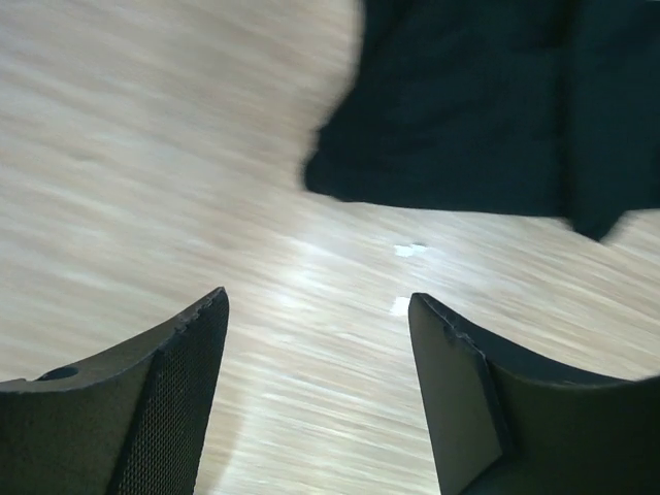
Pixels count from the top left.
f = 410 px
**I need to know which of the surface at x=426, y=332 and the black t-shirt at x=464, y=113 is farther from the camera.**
the black t-shirt at x=464, y=113

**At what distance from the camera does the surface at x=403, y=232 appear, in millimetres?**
269 mm

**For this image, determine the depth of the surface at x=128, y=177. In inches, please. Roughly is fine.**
10 in

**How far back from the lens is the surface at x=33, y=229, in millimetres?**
254 mm

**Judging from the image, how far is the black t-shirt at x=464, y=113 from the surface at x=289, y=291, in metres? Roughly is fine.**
0.16 m

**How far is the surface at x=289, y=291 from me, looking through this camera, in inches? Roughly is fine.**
11 in

